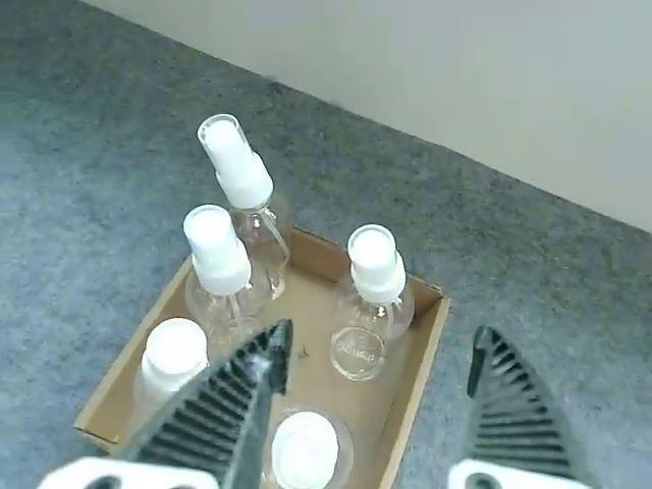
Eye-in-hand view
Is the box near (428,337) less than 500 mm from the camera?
yes
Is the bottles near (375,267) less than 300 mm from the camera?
yes
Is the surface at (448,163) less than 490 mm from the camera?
yes
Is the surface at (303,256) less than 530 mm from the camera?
yes
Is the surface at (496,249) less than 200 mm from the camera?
no
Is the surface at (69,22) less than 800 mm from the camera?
yes
